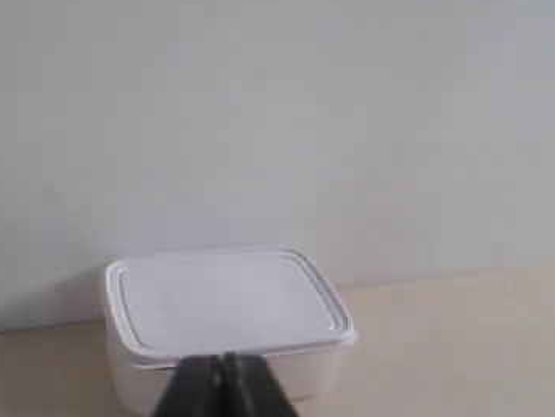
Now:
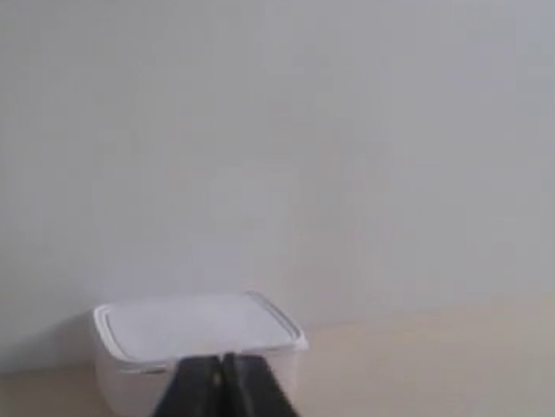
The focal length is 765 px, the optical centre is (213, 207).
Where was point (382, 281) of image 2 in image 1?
[444, 238]
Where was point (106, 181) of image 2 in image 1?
[126, 124]
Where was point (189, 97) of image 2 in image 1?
[235, 23]
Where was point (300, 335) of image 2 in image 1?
[347, 323]
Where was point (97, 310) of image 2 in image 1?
[109, 268]
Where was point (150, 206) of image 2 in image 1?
[178, 154]
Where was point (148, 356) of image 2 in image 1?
[164, 348]
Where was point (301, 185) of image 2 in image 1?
[364, 131]
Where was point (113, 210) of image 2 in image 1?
[132, 157]
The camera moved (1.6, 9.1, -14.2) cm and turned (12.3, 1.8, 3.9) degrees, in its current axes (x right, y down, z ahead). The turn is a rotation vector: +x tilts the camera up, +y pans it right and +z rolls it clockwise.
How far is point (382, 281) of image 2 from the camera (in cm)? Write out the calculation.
Same point in image 1: (444, 238)
Lens distortion: small
Without the rotation = (444, 238) rotated by (-12.3, -1.8, -3.9) degrees = (432, 390)
Parallax in y = 390 - 281 = 109 px
Pixels from centre = 390 - 207 = 183 px
Depth = (focal length * move down - pixels from centre * move ahead) / parallax = (765 * 9.1 - 183 * (-14.2)) / 109 = (6961.5 - (-2598.6)) / 109 = 9560.1 / 109 = 87.7 cm
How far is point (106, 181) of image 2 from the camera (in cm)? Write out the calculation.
Same point in image 1: (126, 124)
Lens distortion: small
Without the rotation = (126, 124) rotated by (-12.3, -1.8, -3.9) degrees = (102, 296)
Parallax in y = 296 - 181 = 115 px
Pixels from centre = 296 - 207 = 89 px
Depth = (focal length * move down - pixels from centre * move ahead) / parallax = (765 * 9.1 - 89 * (-14.2)) / 115 = (6961.5 - (-1263.8)) / 115 = 8225.3 / 115 = 71.5 cm
